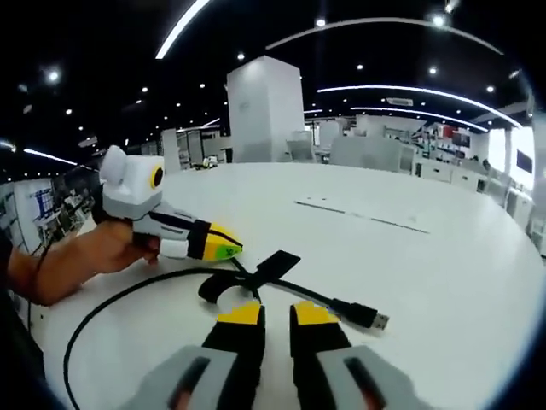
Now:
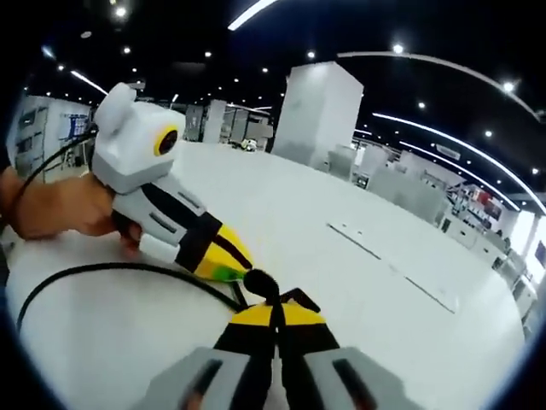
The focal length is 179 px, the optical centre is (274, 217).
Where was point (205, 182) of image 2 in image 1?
[184, 206]
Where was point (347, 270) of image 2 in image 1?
[316, 227]
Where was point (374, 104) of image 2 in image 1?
[315, 82]
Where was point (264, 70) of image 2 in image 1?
[202, 86]
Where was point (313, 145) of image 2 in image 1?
[269, 140]
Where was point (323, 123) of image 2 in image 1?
[272, 117]
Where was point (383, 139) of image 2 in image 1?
[334, 111]
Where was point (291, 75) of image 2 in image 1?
[228, 82]
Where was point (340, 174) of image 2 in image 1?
[304, 159]
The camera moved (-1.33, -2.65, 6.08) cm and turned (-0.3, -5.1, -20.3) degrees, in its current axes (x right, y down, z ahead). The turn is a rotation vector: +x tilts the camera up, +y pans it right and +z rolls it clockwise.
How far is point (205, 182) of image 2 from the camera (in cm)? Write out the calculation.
Same point in image 1: (184, 206)
Lens distortion: too large to triangulate
Depth by eye ≈ 41.9 cm
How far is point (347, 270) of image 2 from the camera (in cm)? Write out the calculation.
Same point in image 1: (316, 227)
Lens distortion: too large to triangulate
Depth by eye ≈ 21.0 cm
